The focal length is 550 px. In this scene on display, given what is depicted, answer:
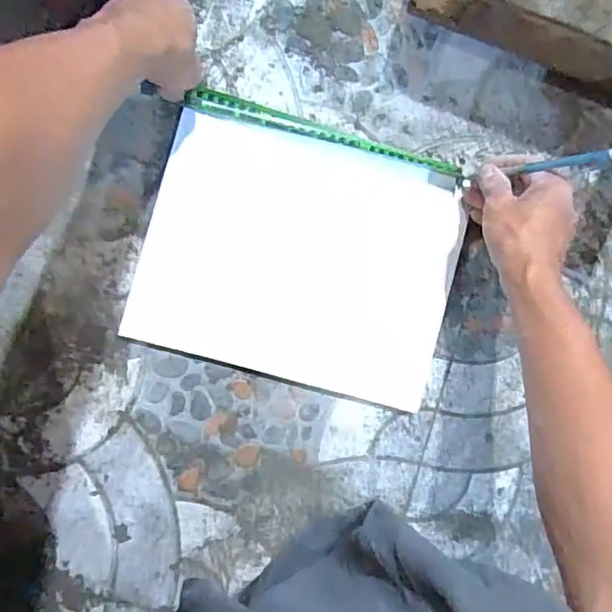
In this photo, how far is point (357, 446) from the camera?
0.564 metres

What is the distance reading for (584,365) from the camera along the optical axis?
0.374 m

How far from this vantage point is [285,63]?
1.782 feet

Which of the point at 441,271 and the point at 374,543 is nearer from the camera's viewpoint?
the point at 374,543

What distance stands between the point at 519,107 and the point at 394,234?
190 mm

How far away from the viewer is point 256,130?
0.529m

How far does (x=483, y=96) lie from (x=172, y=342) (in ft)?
1.316

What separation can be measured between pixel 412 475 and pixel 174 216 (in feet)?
1.160

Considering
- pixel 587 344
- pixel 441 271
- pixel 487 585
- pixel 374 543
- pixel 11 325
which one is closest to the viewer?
pixel 487 585

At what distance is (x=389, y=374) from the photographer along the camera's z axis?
0.570 meters

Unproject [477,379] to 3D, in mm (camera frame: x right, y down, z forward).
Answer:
(179, 77, 580)

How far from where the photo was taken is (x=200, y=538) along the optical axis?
0.538 meters

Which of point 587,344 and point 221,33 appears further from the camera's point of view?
point 221,33

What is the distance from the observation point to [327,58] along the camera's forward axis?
1.797 ft

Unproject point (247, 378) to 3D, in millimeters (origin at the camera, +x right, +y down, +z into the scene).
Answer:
(-58, 71, 546)

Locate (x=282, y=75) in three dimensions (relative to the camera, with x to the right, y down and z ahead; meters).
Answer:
(-0.023, -0.226, 0.543)

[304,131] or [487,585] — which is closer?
[487,585]

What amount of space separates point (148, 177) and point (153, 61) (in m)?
0.160

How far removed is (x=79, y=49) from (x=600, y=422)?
14.62 inches

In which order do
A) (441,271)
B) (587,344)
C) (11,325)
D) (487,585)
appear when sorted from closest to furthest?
1. (487,585)
2. (587,344)
3. (11,325)
4. (441,271)

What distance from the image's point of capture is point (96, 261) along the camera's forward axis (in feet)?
1.712

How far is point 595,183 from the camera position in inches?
23.13

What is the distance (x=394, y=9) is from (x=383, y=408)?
1.323 ft
